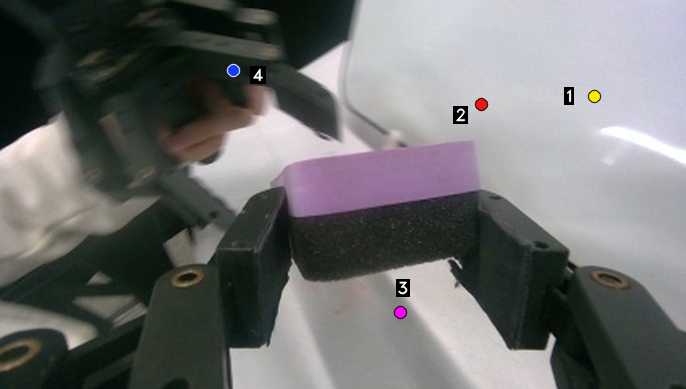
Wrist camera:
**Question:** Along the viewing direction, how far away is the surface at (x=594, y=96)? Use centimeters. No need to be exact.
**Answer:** 14 centimetres

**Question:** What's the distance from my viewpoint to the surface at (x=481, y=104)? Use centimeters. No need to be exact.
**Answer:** 19 centimetres

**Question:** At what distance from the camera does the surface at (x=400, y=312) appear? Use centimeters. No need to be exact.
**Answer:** 20 centimetres

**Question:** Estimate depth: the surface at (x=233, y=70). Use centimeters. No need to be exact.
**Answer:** 17 centimetres

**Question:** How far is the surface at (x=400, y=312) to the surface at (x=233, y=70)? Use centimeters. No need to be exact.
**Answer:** 15 centimetres

